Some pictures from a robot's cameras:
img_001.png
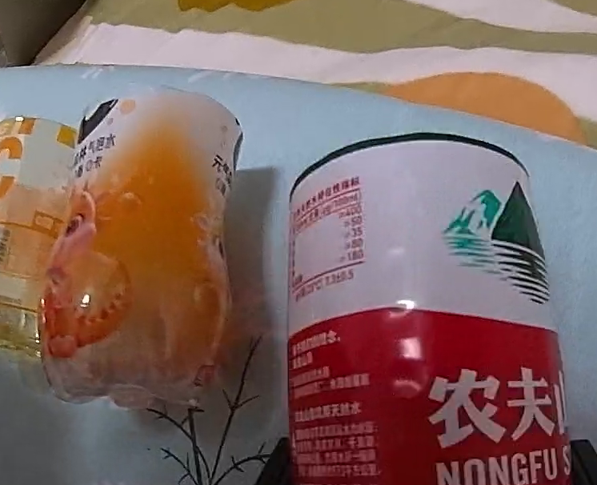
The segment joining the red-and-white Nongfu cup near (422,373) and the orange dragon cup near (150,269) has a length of 7 cm.
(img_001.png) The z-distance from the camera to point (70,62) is 62 cm.
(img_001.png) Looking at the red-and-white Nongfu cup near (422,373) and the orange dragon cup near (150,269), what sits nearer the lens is the red-and-white Nongfu cup.
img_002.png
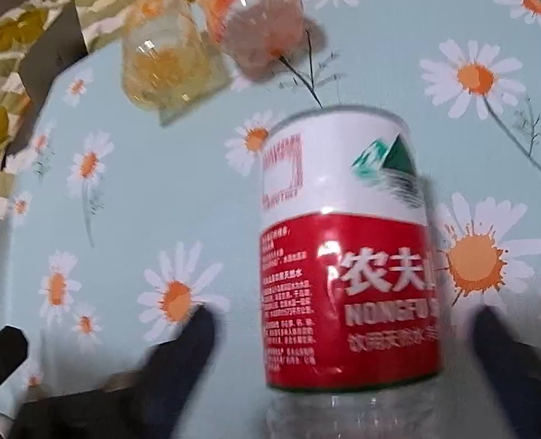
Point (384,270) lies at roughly 9 cm from the camera.
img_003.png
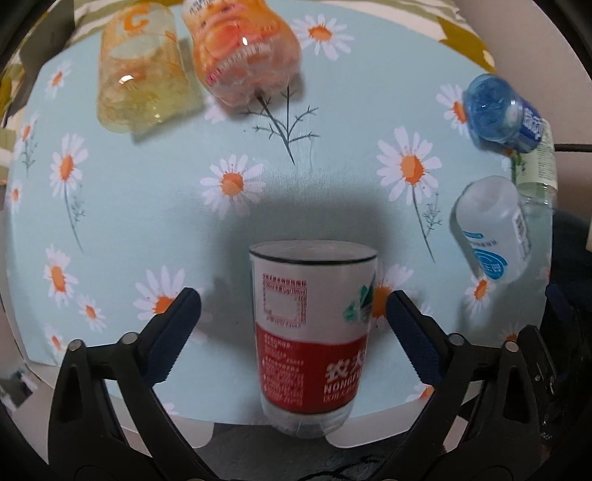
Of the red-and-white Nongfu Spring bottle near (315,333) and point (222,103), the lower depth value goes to the red-and-white Nongfu Spring bottle near (315,333).
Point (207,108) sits 13 cm from the camera.
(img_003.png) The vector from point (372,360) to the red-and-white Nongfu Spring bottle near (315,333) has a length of 11 cm.
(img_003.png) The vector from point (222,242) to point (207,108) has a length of 9 cm.
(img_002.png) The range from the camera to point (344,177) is 10 cm.
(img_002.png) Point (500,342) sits 8 cm from the camera.
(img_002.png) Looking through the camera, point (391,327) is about 9 cm away.
